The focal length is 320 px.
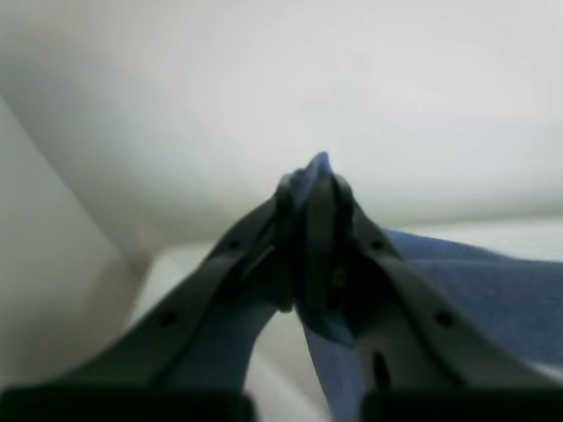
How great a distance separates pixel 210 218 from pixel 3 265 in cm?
33.3

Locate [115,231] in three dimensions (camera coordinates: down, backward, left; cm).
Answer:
(4.5, -71.6, 35.1)

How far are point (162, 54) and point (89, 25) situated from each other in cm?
9.2

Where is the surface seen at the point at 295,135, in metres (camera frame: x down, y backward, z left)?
(-0.125, -0.533, -0.024)

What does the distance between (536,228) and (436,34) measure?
1.431 ft

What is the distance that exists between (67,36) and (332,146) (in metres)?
0.401

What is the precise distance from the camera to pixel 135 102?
20.10 inches

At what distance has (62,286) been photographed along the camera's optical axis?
644 millimetres

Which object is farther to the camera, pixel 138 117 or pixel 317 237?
pixel 138 117

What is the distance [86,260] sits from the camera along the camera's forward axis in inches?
26.76

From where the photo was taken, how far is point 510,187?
575 mm

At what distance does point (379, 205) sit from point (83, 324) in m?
0.646

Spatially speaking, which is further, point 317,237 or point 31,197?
point 31,197

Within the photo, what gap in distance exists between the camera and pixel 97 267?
703 mm

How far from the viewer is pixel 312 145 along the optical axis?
544 mm

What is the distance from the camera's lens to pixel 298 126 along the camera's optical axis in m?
0.520

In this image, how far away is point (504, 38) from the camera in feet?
1.346

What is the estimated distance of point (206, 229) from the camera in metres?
0.699

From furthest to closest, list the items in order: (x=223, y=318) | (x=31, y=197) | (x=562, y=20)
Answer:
(x=31, y=197) > (x=562, y=20) > (x=223, y=318)

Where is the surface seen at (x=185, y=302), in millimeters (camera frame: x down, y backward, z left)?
(19, -68, 20)

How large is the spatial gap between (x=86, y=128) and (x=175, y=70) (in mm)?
191

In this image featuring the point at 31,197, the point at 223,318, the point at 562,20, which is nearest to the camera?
the point at 223,318

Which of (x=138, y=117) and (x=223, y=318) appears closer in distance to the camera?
(x=223, y=318)
